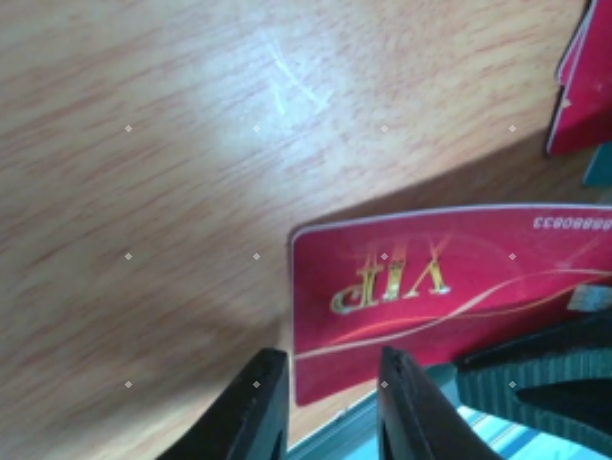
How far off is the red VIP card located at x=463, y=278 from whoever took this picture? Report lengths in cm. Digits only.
10.5
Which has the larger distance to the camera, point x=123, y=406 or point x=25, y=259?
point x=123, y=406
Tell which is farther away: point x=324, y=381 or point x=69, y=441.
point x=324, y=381
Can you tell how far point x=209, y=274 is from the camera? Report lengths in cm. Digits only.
8.3
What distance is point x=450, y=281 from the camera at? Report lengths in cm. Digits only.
10.5
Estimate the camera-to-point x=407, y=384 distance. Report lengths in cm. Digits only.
7.6
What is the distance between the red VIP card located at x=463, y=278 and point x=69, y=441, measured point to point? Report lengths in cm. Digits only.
8.6
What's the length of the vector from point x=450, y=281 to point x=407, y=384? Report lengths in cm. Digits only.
3.6
